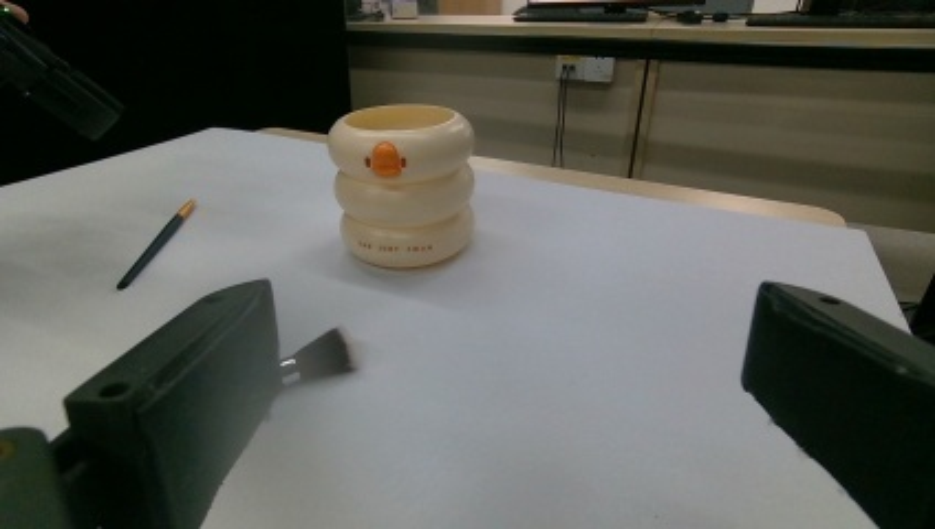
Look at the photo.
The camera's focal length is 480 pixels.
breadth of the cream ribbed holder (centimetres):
9.6
